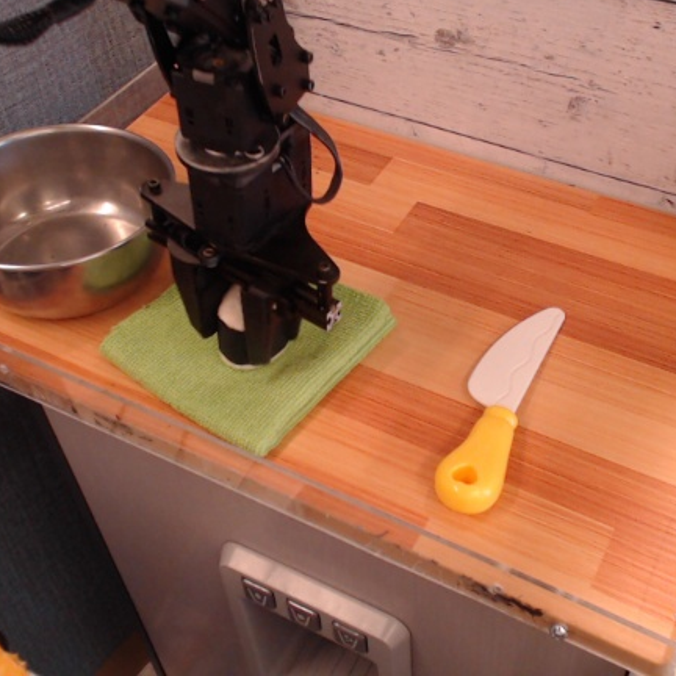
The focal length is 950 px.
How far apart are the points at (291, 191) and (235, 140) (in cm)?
5.1
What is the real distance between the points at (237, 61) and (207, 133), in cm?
3.0
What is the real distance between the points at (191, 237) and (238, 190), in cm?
5.6
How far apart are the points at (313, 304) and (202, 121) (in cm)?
8.8
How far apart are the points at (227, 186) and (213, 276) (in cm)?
7.7
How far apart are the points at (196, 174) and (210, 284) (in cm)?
7.1
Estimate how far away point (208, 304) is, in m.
0.433
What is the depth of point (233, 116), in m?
0.343
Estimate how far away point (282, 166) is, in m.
0.383
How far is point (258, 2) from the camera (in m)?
0.314
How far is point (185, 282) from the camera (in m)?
0.418
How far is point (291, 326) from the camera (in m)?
0.434
